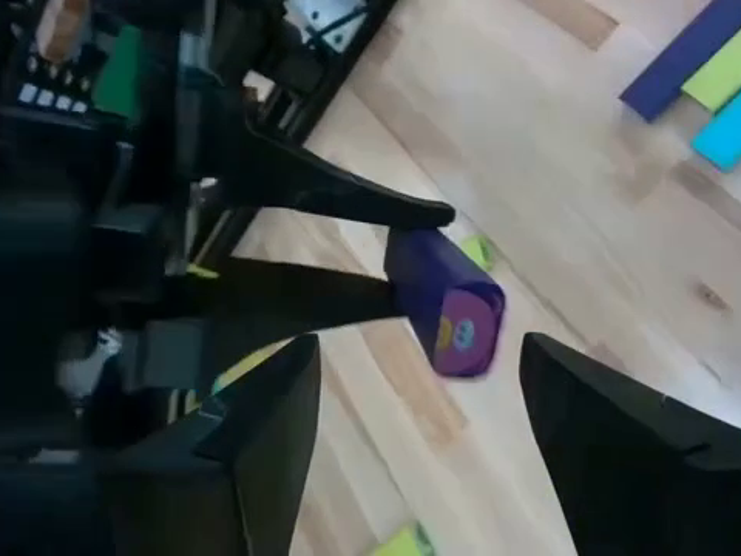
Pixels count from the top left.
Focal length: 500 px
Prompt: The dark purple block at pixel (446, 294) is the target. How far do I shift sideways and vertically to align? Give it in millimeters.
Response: 3 mm right and 13 mm up should do it.

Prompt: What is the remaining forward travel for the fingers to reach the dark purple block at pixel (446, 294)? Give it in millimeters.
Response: 5 mm ahead.

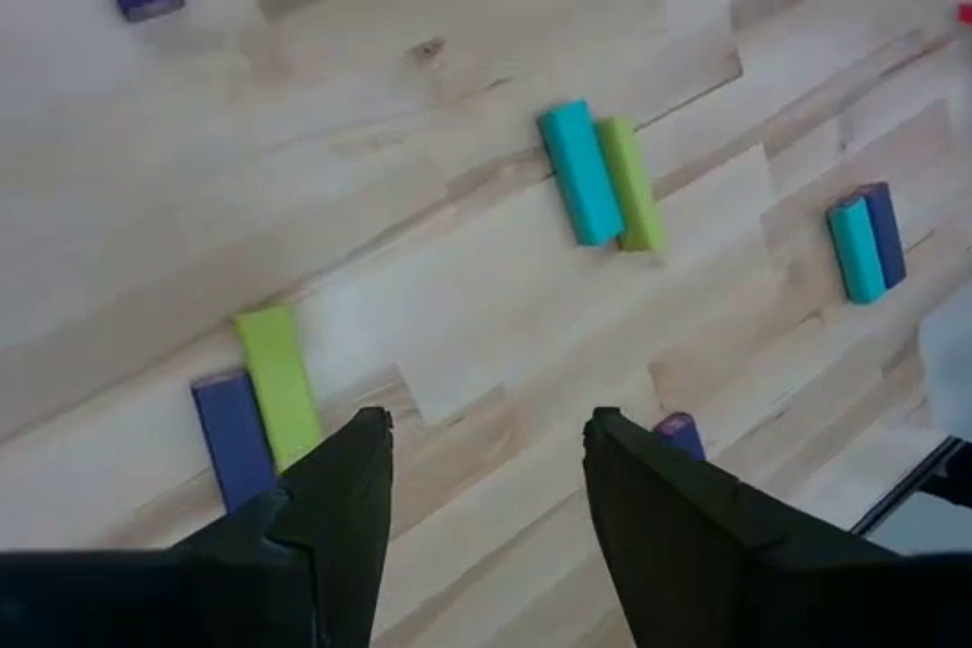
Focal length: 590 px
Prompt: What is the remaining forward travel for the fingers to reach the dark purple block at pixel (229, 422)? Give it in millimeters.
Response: 132 mm ahead.

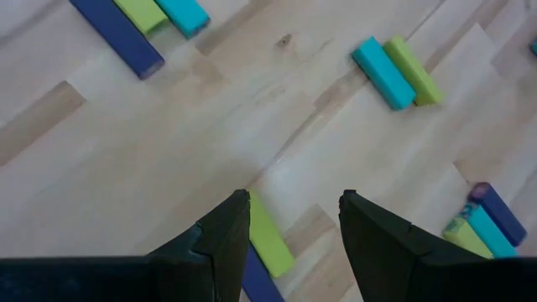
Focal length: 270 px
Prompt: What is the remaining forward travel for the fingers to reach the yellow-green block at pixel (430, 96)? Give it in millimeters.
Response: 174 mm ahead.

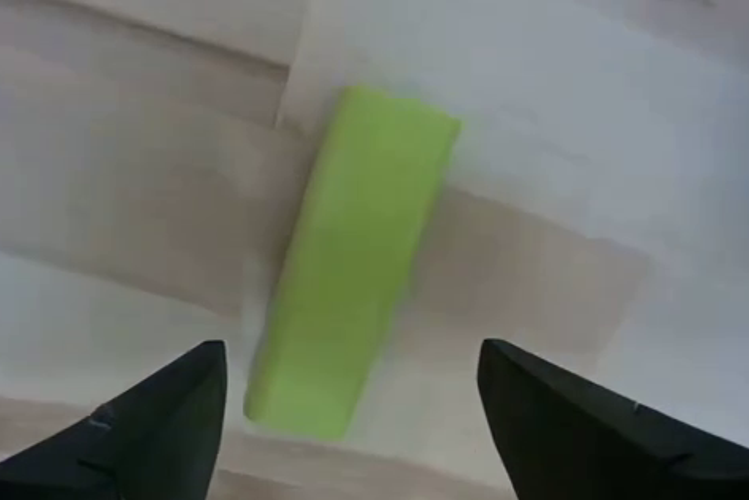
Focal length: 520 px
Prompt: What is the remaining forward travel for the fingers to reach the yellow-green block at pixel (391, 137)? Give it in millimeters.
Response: 8 mm ahead.

